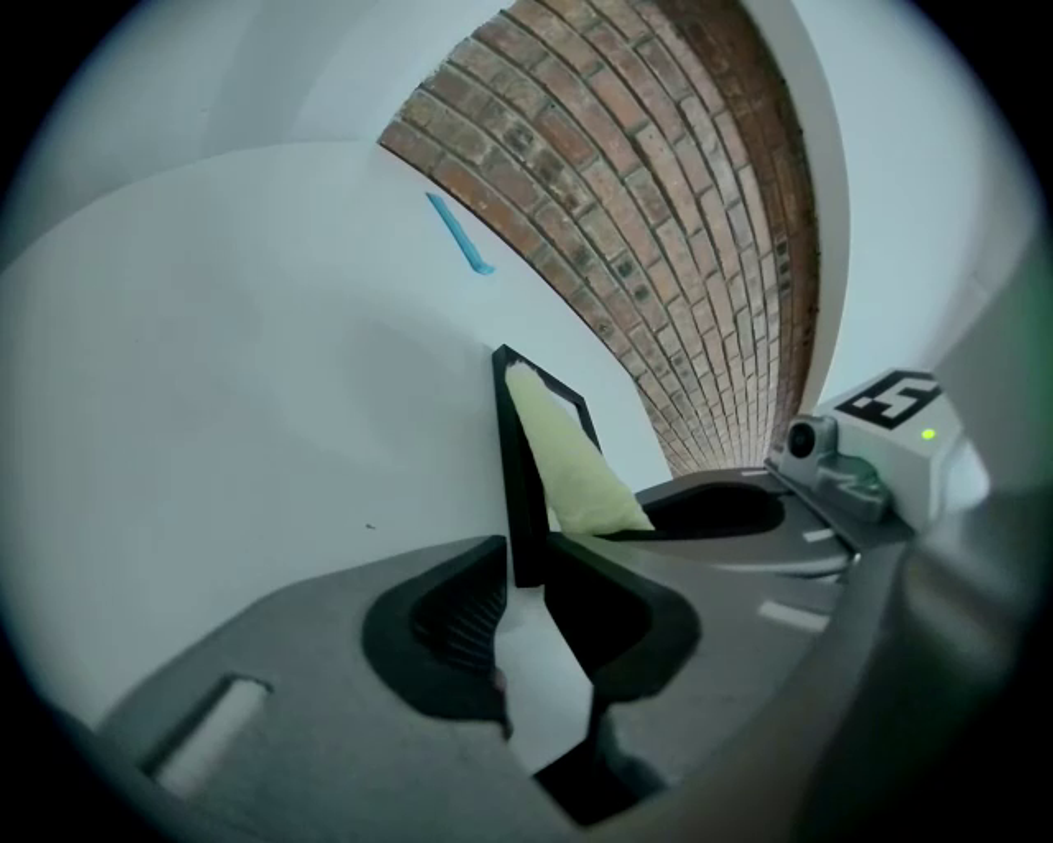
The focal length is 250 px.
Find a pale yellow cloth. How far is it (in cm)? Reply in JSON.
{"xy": [589, 501], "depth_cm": 9.9}
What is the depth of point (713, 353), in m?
0.671
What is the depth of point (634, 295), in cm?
51.6
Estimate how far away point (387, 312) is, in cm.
12.2
